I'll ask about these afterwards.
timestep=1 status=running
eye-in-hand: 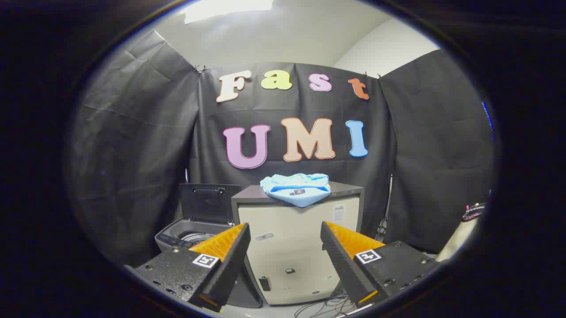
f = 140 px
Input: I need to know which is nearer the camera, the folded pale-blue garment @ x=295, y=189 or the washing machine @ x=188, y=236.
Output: The folded pale-blue garment.
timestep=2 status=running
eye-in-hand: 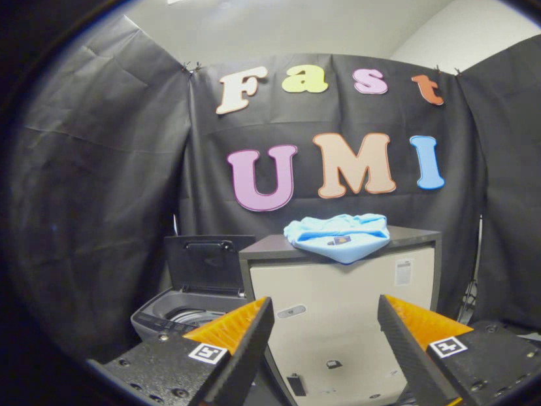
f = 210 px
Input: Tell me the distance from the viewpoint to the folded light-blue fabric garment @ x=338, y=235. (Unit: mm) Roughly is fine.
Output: Roughly 338 mm.
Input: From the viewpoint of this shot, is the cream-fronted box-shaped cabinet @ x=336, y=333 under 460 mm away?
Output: Yes.
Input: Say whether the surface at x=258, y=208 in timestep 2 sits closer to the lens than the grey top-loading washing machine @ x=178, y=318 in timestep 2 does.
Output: No.
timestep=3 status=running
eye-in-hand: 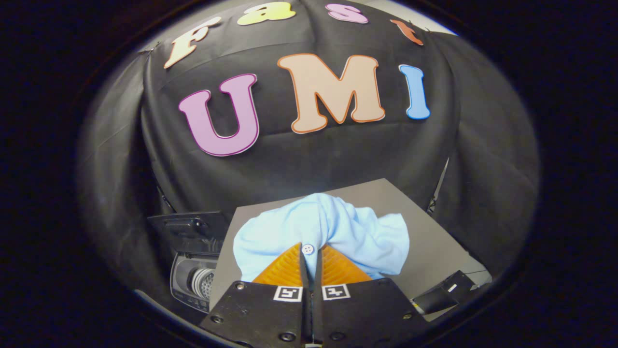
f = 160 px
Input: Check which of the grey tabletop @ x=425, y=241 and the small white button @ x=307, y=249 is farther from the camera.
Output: The grey tabletop.
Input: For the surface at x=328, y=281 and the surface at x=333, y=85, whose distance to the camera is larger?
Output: The surface at x=333, y=85.
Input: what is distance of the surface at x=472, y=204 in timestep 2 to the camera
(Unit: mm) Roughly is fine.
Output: Roughly 674 mm.
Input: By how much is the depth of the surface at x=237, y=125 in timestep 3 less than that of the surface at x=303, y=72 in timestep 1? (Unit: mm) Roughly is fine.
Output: 475 mm.
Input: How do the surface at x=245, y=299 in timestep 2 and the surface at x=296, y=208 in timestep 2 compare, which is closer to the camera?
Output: The surface at x=245, y=299 in timestep 2.
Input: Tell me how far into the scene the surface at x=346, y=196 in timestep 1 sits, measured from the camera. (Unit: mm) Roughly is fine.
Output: Roughly 382 mm.
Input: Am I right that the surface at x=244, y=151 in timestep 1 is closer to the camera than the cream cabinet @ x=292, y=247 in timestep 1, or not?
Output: No.
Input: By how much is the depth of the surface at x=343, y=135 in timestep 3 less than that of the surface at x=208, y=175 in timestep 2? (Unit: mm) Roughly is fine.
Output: 434 mm.
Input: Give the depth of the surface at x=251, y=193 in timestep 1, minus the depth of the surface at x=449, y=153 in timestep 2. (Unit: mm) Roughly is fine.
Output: -285 mm.
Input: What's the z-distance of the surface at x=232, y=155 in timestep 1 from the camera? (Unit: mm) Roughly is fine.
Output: Roughly 838 mm.
